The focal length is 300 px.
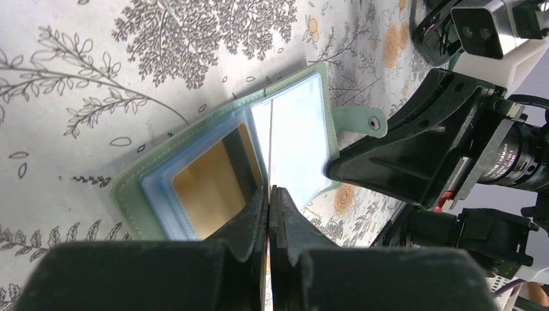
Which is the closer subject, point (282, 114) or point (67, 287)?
point (67, 287)

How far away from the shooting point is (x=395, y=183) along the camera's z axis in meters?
0.237

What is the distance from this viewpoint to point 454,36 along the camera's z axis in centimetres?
41.7

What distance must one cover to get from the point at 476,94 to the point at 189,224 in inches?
7.92

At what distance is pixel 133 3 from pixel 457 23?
22.4cm

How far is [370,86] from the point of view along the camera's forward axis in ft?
0.987

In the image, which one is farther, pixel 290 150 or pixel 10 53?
pixel 290 150

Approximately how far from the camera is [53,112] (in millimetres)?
106

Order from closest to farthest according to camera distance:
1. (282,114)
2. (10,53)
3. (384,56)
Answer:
(10,53)
(282,114)
(384,56)

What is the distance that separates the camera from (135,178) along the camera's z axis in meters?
0.126

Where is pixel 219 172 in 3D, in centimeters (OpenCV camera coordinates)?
(-2.8, 0.9, 15.4)

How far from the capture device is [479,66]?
0.730ft

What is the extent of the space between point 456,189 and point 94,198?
0.231 metres

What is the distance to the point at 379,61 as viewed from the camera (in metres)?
0.308

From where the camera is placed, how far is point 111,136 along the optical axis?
122 mm

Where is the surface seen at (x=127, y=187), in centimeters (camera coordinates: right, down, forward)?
(-6.2, 1.4, 12.4)

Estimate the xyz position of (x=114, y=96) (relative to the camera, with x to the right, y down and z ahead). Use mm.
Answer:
(-65, -24, 120)

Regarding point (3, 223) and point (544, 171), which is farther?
point (544, 171)

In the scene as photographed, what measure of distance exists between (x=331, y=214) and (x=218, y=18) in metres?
0.200

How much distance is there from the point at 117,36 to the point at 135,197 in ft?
0.217

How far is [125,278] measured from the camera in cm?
3.0

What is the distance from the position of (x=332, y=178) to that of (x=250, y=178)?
0.286ft

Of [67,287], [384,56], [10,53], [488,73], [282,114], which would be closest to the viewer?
[67,287]
